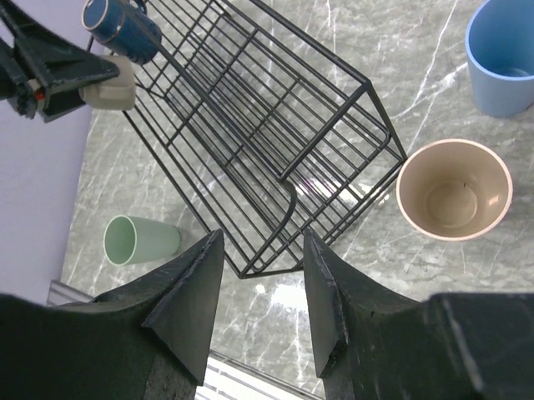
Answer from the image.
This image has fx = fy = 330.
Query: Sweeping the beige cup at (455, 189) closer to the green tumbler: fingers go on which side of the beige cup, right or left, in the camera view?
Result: right
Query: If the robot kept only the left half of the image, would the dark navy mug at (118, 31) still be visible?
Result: yes
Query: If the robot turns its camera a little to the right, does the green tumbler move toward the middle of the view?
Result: no
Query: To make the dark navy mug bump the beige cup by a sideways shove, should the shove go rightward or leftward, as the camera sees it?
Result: rightward
